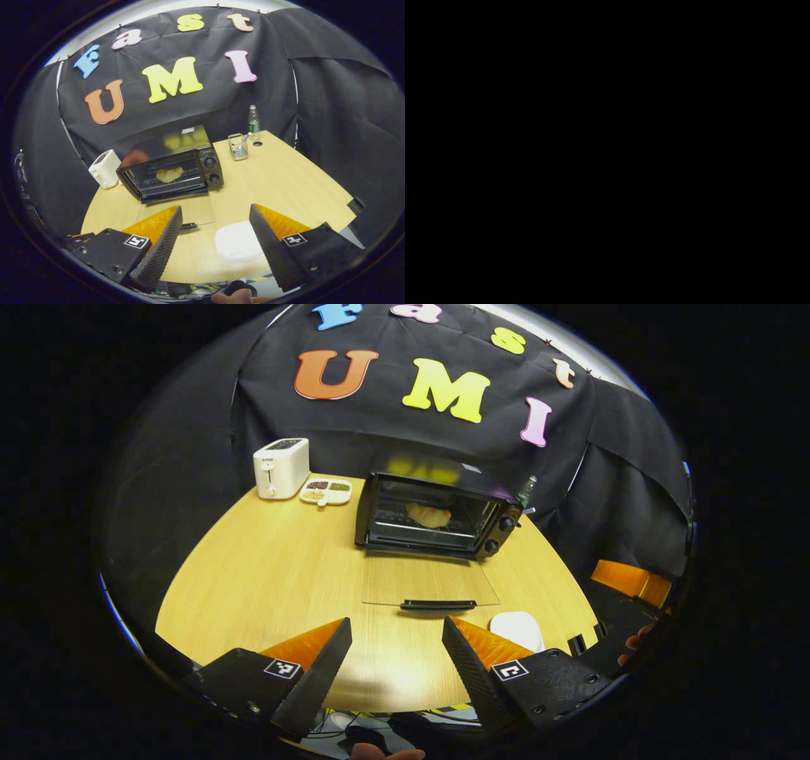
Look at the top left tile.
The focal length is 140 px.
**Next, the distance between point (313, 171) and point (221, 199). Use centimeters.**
Estimated: 40.0 centimeters.

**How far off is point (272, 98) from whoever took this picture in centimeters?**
The camera is 84.7 centimeters from point (272, 98).

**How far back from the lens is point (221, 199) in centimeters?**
Point (221, 199) sits about 43.6 centimeters away.

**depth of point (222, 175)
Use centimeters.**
Estimated at 45.9 centimeters.

